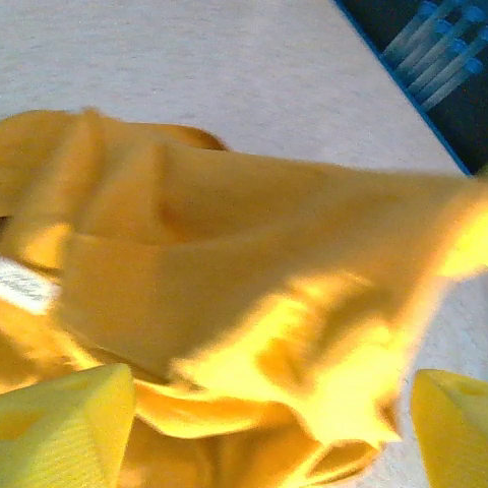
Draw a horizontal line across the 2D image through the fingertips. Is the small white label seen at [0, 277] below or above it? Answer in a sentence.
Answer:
In the 2D image, the small white label seen at [0, 277] is above the fingertips.
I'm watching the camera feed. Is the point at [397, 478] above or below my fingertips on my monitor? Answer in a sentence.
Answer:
In the photo, the point at [397, 478] is below the fingertips.
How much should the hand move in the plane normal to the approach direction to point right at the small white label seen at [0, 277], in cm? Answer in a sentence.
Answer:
Move the gripper 13.3 centimeters left and 2.9 centimeters down.
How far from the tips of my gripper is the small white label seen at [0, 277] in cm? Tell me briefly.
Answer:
approx 16.5 centimeters
